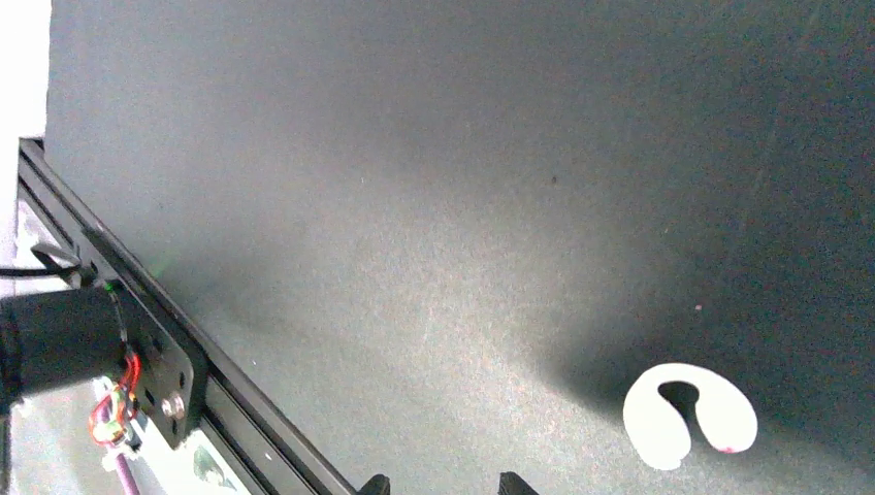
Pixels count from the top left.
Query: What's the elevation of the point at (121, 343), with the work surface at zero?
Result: 2.2 centimeters
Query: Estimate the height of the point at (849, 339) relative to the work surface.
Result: 0.0 centimeters
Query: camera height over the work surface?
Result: 13.0 centimeters
